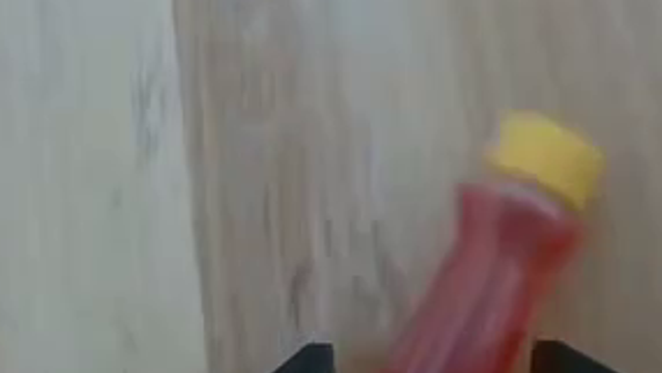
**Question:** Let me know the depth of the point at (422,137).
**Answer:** About 4.9 inches.

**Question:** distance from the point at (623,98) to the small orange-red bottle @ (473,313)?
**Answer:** roughly 1.8 inches

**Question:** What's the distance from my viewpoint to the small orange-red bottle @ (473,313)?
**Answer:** Somewhere near 4.2 inches.

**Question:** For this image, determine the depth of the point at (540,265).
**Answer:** Looks like 4.3 inches.

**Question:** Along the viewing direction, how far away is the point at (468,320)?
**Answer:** 4.2 inches or so.

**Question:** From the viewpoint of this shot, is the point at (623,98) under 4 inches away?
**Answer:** Nope.

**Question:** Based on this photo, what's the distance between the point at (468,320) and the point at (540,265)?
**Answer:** approx 0.5 inches

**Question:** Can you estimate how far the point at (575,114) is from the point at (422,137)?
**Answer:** 1.0 inches

